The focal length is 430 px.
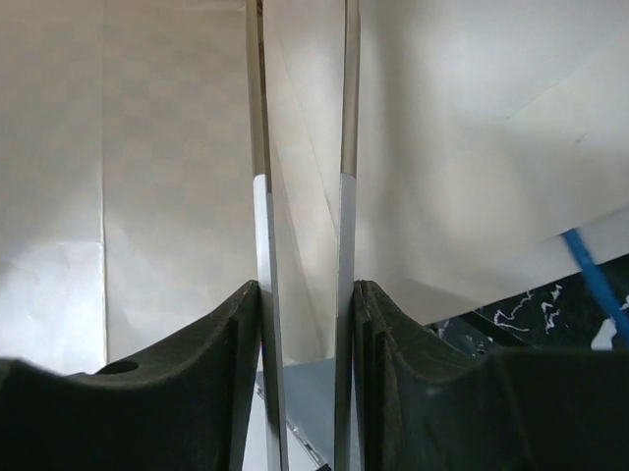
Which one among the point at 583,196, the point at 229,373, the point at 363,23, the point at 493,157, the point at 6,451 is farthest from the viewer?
the point at 363,23

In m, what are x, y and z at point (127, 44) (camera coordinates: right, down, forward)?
(-0.101, -0.104, 0.235)

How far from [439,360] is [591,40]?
0.378ft

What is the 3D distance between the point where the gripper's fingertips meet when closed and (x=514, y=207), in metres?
0.09

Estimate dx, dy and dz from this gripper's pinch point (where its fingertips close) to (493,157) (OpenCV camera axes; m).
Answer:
(0.076, -0.051, 0.023)

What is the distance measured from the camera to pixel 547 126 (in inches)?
5.87

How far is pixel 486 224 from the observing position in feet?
0.61

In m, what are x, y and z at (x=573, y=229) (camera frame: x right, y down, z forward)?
(0.097, -0.002, 0.155)

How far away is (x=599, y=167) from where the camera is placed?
139 millimetres

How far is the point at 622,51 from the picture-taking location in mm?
120

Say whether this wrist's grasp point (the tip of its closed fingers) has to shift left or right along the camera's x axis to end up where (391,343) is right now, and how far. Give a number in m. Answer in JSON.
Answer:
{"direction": "right", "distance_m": 0.018}

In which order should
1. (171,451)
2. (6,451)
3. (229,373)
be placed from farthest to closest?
(229,373) > (171,451) > (6,451)

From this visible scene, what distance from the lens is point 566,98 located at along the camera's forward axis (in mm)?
140

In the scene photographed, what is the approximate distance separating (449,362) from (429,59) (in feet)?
0.47

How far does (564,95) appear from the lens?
0.14m

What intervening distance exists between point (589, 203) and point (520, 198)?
28 millimetres

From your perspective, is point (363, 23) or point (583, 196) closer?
point (583, 196)

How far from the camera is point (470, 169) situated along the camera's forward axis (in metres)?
0.18

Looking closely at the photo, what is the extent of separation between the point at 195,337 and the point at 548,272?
0.15 meters

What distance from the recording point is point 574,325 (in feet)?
0.56

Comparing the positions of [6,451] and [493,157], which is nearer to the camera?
[6,451]

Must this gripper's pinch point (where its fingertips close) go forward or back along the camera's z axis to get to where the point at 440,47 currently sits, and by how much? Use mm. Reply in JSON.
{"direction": "forward", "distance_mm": 23}

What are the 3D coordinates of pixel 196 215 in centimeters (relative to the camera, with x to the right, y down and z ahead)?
(-6.2, -1.0, 22.7)

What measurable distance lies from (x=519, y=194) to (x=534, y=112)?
0.03 meters

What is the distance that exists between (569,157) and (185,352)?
14.1cm

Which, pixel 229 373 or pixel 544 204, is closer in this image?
pixel 229 373

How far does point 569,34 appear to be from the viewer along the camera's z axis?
0.13 m
